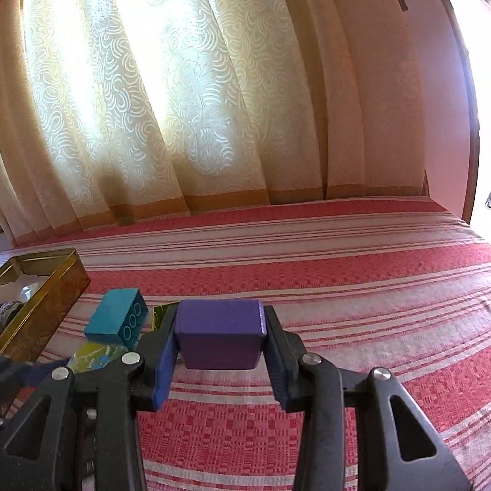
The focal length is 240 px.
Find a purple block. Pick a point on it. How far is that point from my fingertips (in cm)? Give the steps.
Where the fingertips would meet: pixel (221, 316), depth ≈ 12.9 cm
Purple block: pixel (219, 335), depth ≈ 9.4 cm
Forward = object depth - fingertip depth = 9.4 - 12.9 = -3.5 cm
Right of the fingertips ≈ -0.1 cm
Down from the fingertips ≈ -0.2 cm
Total distance = √(forward² + right² + down²) = √((-3.5)² + (-0.1)² + (-0.2)²) = 3.5 cm
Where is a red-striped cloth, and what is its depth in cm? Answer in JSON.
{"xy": [392, 283], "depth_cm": 21.1}
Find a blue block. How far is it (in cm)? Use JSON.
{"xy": [118, 318], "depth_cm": 19.7}
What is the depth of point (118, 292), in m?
0.230
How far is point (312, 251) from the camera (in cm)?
29.0
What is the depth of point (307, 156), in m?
0.382
